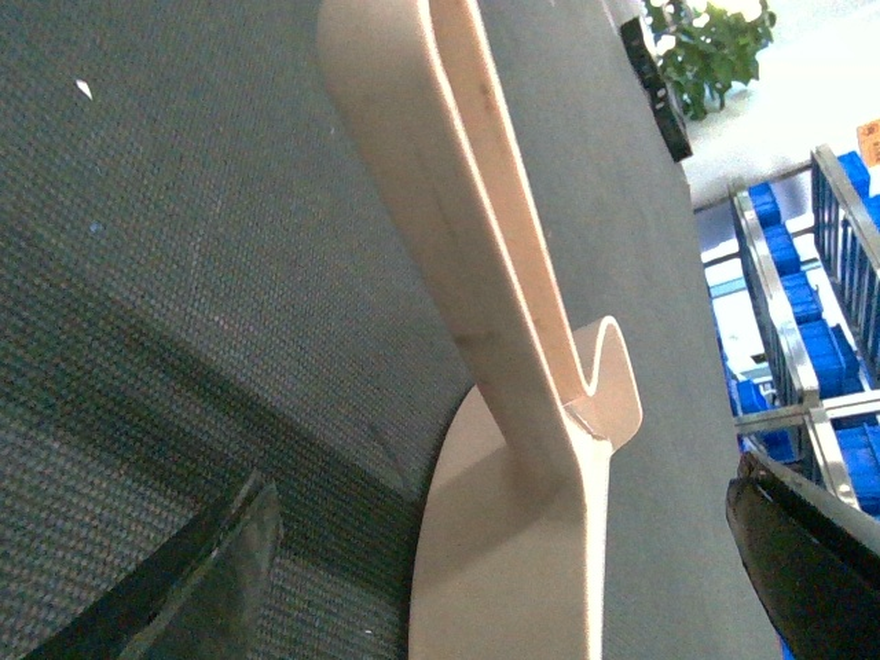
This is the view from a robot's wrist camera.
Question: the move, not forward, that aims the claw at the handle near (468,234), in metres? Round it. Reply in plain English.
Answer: In the wrist camera view, aligning the jaws with the handle near (468,234) takes a move of 0.01 m left and 0.04 m up.

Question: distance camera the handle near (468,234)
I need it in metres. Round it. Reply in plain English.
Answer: The handle near (468,234) lies at roughly 0.09 m from the camera.

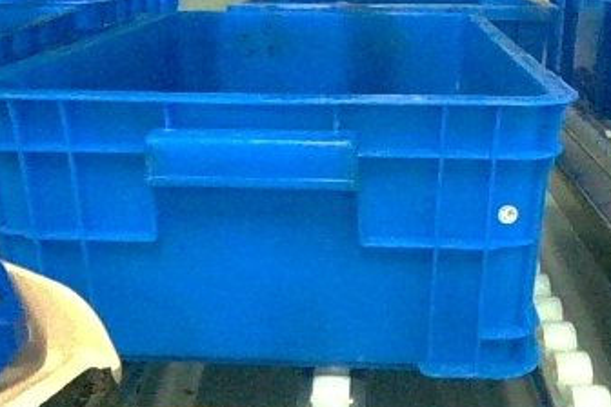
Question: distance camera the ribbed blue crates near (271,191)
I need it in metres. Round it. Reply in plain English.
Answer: The ribbed blue crates near (271,191) lies at roughly 0.37 m from the camera.

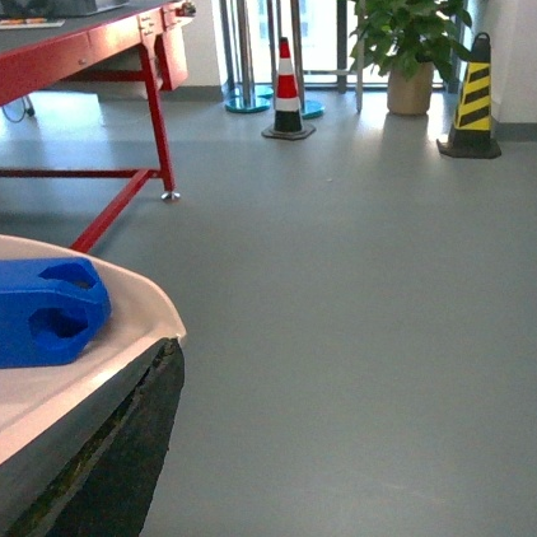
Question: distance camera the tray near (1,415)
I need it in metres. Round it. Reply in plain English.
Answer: The tray near (1,415) lies at roughly 0.23 m from the camera.

